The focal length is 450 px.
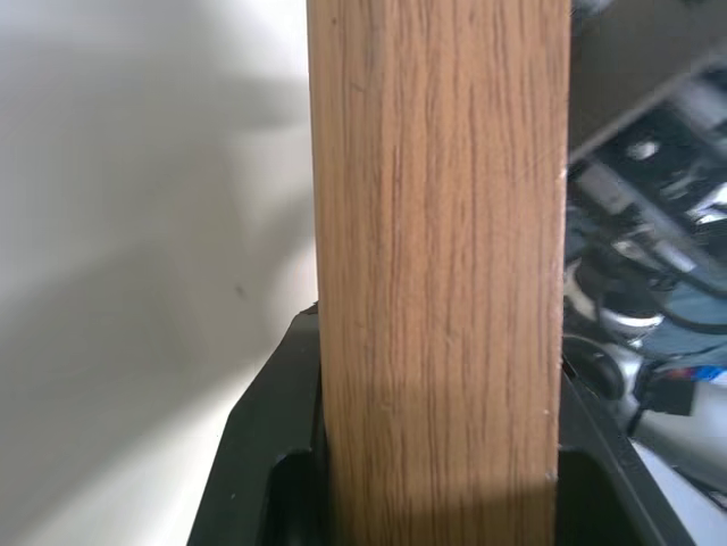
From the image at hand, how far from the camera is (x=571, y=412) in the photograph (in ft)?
0.21

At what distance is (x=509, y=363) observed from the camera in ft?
0.17

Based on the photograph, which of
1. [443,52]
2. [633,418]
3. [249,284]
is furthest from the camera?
[633,418]

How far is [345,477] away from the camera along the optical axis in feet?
0.19

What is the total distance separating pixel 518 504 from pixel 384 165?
0.04 meters

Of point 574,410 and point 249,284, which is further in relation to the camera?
point 249,284

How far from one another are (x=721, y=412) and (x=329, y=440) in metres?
0.36

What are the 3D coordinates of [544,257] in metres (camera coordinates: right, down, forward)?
(0.021, -0.002, 0.053)

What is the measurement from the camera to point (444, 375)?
2.10 inches

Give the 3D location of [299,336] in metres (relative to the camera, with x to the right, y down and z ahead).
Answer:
(-0.011, 0.010, 0.075)

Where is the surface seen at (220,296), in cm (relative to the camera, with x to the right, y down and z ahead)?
(-4.4, 0.7, 13.9)

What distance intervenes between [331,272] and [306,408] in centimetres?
2.0

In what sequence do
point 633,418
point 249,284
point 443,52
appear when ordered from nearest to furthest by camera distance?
point 443,52 < point 249,284 < point 633,418

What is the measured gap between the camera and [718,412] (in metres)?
0.31

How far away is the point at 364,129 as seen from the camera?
5.2 centimetres

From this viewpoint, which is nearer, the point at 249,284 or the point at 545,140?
the point at 545,140

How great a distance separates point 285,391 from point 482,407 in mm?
28

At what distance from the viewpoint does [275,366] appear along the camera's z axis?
6.9 cm

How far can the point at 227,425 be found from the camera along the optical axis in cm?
6.1

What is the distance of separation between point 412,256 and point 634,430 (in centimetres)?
36.1

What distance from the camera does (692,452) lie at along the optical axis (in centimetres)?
31.2

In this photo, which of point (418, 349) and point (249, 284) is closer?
point (418, 349)

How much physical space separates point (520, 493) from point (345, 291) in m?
0.03
